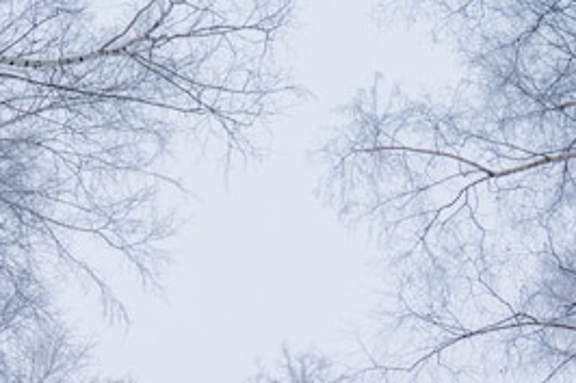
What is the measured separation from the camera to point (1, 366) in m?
5.33

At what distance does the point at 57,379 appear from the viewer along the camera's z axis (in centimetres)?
835

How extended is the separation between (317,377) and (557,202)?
8.44m

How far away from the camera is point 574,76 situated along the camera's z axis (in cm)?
441

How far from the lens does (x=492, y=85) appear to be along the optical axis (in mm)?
4864

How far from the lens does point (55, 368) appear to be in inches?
323

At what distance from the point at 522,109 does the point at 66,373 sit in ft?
22.4

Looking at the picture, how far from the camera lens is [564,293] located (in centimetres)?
600

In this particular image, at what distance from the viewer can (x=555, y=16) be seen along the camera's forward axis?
12.1 ft

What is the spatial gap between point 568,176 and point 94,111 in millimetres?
3371

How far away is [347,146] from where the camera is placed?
180 inches

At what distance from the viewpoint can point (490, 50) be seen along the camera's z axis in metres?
4.56

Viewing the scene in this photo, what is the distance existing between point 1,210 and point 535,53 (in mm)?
3919

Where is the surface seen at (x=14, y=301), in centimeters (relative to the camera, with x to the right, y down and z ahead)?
(-171, 67, 372)

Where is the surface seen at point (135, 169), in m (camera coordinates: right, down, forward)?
(-0.88, -0.14, 3.38)

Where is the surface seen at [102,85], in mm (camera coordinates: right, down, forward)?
(-1018, -589, 3162)

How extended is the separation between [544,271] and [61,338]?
4.88 metres
